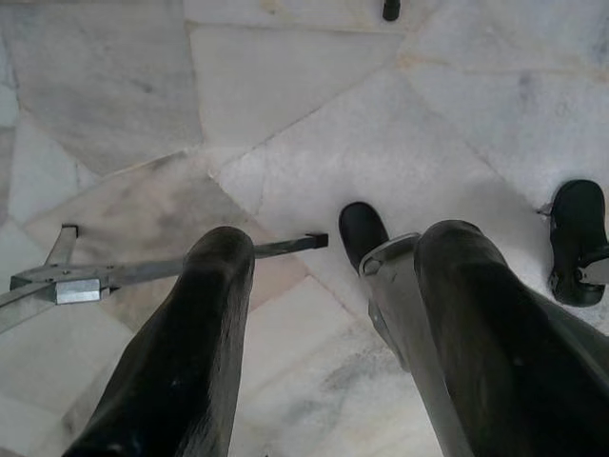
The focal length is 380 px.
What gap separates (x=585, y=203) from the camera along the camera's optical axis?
562 millimetres

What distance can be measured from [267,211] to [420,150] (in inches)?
10.18

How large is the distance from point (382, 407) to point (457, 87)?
1.763ft

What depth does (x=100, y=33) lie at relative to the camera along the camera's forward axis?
0.602 metres

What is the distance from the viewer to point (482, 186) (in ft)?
1.939

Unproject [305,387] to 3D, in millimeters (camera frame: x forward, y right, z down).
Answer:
(658, 2, 270)

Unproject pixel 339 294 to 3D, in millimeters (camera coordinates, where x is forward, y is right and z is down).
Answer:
(630, 57, 104)

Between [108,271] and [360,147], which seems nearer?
[108,271]

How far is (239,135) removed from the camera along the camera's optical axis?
23.94 inches

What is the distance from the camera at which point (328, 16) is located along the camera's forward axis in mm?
570

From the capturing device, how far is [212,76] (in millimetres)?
597

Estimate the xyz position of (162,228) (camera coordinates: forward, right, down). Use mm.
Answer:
(641, -240, -4)

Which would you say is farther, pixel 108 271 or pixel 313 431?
pixel 313 431

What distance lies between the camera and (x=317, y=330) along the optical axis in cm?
63.9

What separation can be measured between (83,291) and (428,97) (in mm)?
522

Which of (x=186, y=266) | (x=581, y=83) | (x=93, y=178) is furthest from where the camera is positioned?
(x=93, y=178)

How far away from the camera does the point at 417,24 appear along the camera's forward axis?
0.563m

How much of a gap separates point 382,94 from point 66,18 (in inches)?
20.40

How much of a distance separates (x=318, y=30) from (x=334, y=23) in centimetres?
2.6

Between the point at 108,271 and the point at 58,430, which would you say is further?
the point at 58,430

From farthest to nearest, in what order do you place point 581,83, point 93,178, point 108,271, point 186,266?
point 93,178 > point 581,83 > point 108,271 > point 186,266

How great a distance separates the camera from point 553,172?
0.579 metres

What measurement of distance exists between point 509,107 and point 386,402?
0.516 meters
